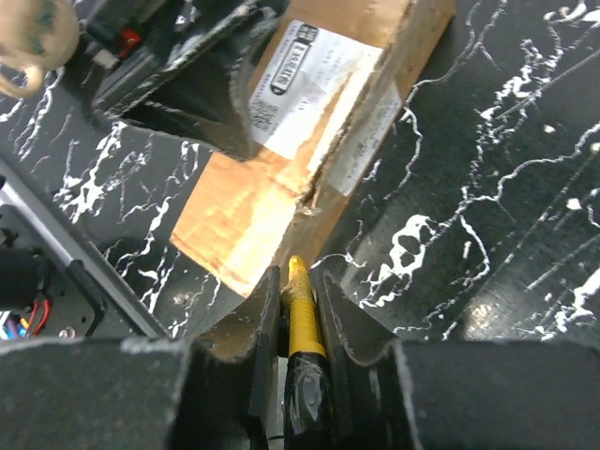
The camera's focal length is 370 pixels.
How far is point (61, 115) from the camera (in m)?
0.406
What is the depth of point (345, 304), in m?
0.103
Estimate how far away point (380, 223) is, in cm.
25.8
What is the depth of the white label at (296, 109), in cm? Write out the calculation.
Real size ≈ 7.5 cm
Endpoints: (274, 151), (337, 34)
Size in the image = √((337 − 274)² + (151 − 34)²) = 133 px
Depth = focal length × real size / size in the image = 370 × 7.5 / 133 = 20.9 cm
